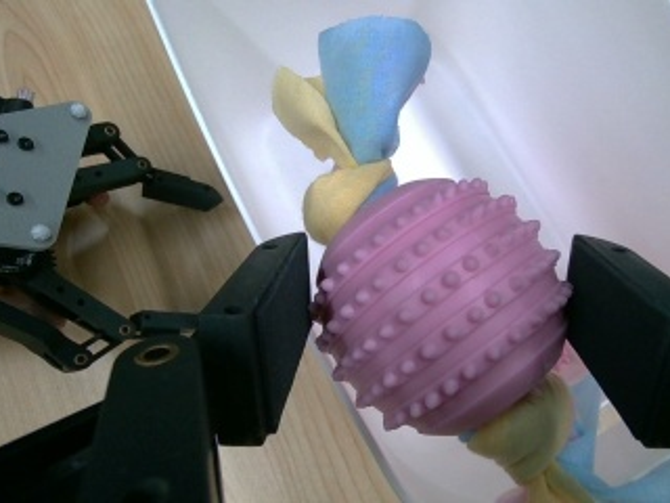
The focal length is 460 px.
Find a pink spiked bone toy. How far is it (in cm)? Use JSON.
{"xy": [442, 294], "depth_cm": 8.2}
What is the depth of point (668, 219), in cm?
21.9
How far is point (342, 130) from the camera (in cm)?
10.2
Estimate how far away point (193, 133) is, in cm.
30.3
